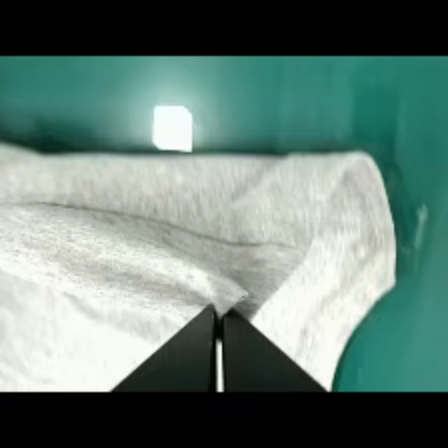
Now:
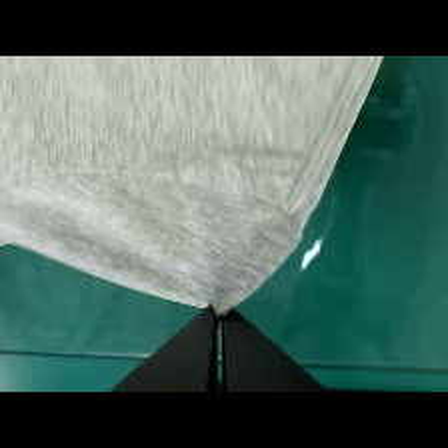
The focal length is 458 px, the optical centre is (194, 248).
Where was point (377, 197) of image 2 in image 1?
out of view
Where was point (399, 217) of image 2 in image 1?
out of view
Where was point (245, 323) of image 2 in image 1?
on the gripper
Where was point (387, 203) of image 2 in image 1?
out of view
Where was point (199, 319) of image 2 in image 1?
on the gripper
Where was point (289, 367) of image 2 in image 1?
on the gripper
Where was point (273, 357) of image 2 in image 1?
on the gripper
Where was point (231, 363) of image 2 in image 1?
on the gripper
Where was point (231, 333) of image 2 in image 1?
on the gripper
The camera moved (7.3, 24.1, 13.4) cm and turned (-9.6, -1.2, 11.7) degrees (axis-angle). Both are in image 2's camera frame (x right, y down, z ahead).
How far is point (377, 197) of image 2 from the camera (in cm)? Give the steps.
In image 1: out of view, so can't triangulate
Depth ≈ 25.4 cm
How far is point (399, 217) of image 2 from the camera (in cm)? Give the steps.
In image 1: out of view, so can't triangulate
Depth ≈ 25.6 cm
